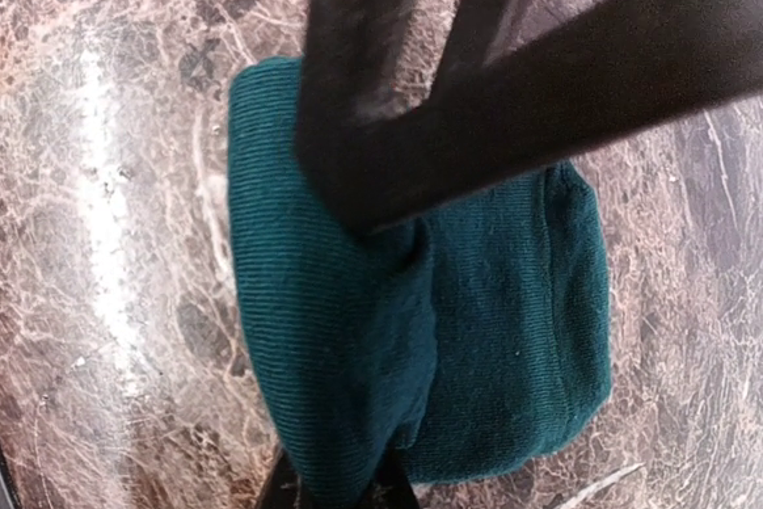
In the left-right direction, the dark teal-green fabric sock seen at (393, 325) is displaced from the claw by 0.9 centimeters to the right.
